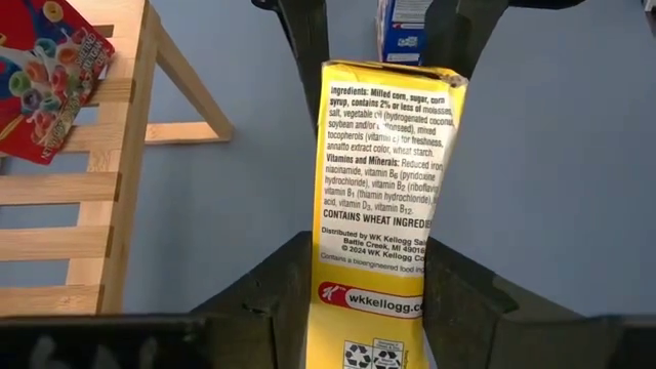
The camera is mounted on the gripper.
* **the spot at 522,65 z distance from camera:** 36.4 centimeters
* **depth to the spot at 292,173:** 33.7 centimeters
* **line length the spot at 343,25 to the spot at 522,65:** 20.5 centimeters
